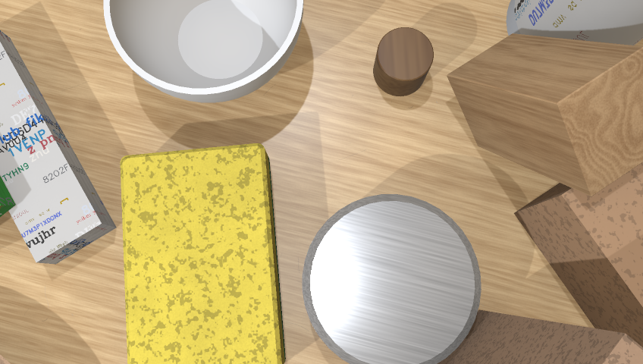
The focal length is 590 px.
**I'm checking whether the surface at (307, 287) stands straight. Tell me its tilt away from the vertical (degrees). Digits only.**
47

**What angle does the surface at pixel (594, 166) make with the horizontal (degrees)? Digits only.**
32

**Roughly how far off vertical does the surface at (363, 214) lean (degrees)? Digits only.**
90

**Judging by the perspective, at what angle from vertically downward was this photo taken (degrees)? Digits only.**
10

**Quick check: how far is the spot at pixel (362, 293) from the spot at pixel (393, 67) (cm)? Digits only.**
11.6

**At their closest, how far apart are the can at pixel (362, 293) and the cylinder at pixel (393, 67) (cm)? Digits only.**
6.0

